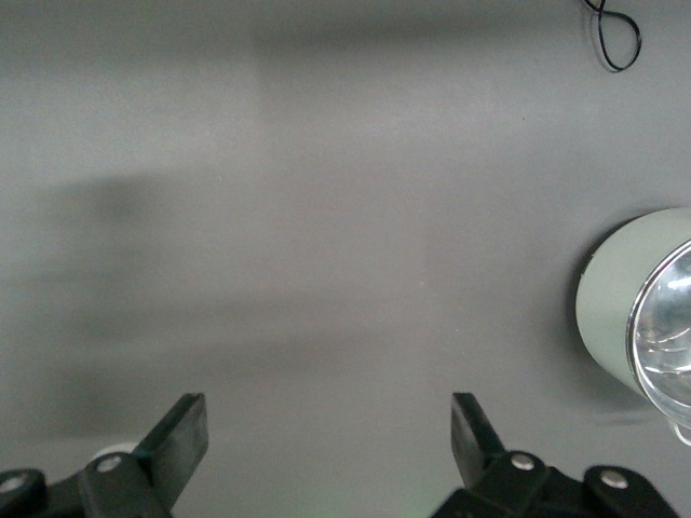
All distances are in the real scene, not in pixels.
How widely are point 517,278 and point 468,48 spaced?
308mm

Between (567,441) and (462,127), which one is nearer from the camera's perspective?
(462,127)

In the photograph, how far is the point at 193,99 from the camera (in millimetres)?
535

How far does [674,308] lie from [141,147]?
0.732m

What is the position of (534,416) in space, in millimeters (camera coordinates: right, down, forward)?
(277, 231, 617)

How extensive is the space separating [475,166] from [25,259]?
25.01 inches

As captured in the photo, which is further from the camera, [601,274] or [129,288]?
[129,288]

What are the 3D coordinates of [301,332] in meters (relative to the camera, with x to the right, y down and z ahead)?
(-0.067, 0.103, 0.597)

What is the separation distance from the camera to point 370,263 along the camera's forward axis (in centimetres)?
57.4

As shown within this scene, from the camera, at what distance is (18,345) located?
61.2cm

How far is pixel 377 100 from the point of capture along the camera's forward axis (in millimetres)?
531

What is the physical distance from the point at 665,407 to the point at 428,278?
0.308m

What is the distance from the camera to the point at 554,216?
55.6cm

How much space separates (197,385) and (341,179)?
370mm

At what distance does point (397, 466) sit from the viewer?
64.1 cm

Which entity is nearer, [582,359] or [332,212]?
[332,212]

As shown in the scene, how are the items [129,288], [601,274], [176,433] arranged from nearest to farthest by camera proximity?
[176,433] < [601,274] < [129,288]

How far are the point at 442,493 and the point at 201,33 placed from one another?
74.0 cm

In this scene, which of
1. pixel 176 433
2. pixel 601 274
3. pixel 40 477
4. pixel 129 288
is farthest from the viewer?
pixel 129 288

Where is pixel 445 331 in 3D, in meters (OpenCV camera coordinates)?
(0.138, 0.101, 0.593)

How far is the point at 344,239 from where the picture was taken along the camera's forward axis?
0.568 m

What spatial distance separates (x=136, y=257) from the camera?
0.580 metres

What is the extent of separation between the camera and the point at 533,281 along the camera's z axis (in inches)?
22.64
